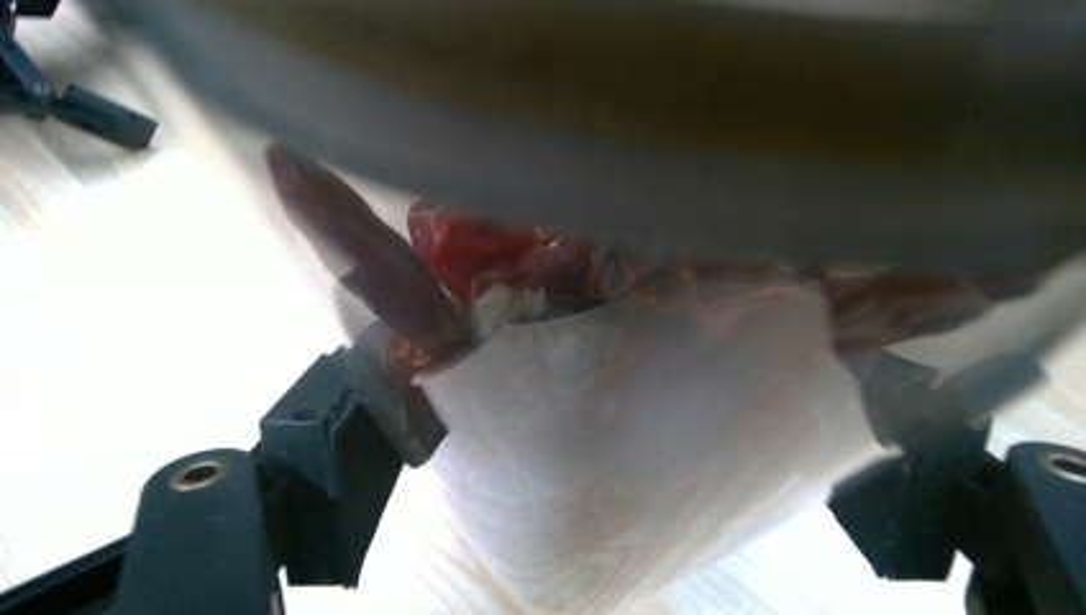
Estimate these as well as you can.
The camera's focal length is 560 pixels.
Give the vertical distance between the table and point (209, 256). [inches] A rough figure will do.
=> Relative to the table, the height of point (209, 256) is 0in.
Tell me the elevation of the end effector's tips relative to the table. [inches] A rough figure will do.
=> The fingertips are 5in off the table.
